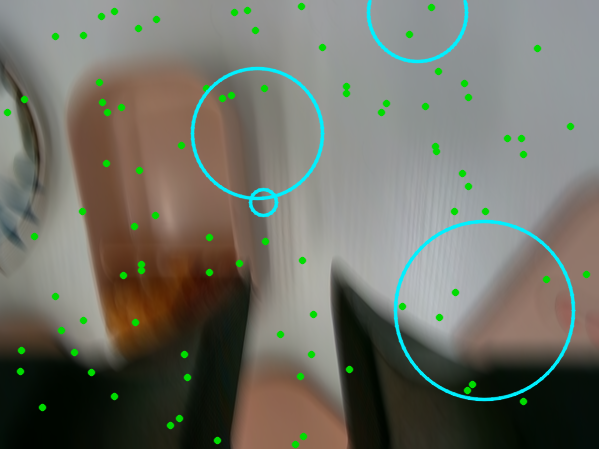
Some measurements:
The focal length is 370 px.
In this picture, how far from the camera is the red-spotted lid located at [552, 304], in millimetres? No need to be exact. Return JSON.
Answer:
{"value_mm": 241}
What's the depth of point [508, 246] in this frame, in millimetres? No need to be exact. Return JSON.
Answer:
{"value_mm": 242}
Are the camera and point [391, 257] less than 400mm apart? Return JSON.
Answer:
{"value": true}
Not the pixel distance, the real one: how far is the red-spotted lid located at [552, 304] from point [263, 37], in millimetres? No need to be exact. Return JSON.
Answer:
{"value_mm": 259}
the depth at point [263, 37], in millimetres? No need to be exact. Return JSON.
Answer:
{"value_mm": 236}
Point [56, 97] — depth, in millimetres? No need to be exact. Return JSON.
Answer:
{"value_mm": 261}
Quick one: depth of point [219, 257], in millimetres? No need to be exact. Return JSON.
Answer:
{"value_mm": 236}
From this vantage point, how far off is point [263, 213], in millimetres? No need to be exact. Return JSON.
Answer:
{"value_mm": 259}
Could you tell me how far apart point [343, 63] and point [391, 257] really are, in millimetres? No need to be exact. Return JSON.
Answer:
{"value_mm": 132}
